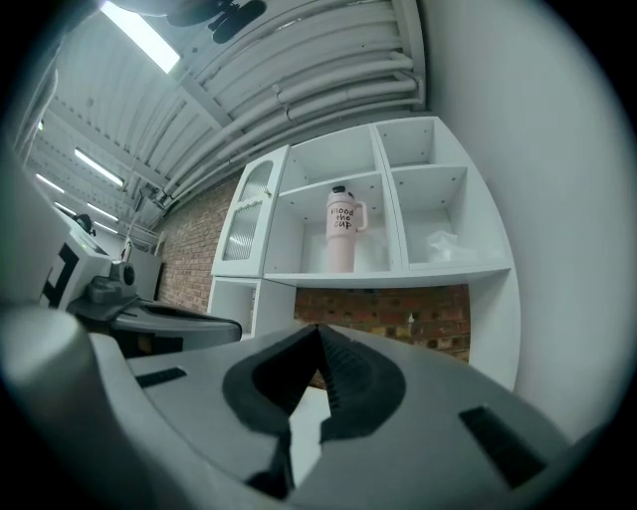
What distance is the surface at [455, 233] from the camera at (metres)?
0.446 m.
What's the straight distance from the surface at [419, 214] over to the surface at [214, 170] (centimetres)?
202.3 cm.
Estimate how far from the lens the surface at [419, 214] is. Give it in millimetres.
539 mm.
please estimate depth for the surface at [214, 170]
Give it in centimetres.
143.5 cm.
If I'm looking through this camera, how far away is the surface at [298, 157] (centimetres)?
69.5 cm.
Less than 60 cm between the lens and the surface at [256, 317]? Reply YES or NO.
YES.
